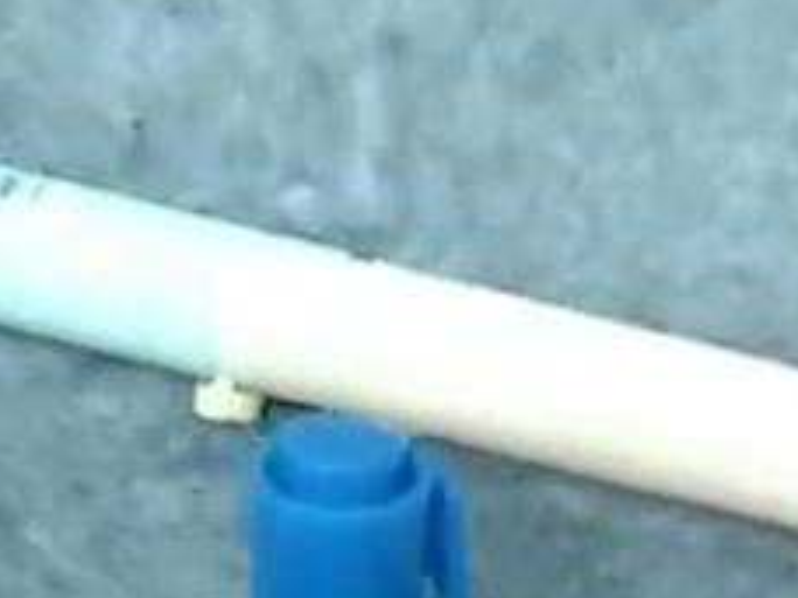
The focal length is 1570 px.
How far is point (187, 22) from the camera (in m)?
0.121
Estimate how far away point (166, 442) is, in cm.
13.1
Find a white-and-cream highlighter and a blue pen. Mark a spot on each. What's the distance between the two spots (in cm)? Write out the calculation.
White-and-cream highlighter: at (316, 330), depth ~ 11.7 cm
Blue pen: at (341, 561), depth ~ 10.8 cm
Offset in the image plane ~ 1.6 cm
Depth offset = 11.7 - 10.8 = 0.9 cm
Straight-line distance = sqrt(offset in the image plane**2 + depth offset**2) = sqrt(1.6**2 + 0.9**2) = 1.8 cm
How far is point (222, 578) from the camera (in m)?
0.135
